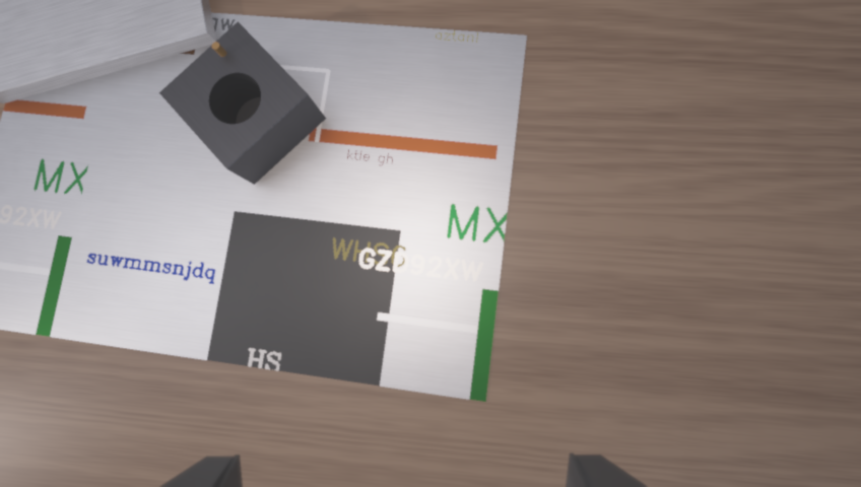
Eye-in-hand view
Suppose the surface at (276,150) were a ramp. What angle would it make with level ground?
About 90 deg.
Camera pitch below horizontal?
About 81 deg.
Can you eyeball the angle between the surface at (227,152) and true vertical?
About 90 deg.
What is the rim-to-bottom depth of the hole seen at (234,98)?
About 3.2 centimeters.
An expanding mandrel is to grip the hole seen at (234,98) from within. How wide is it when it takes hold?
About 3.1 centimeters.
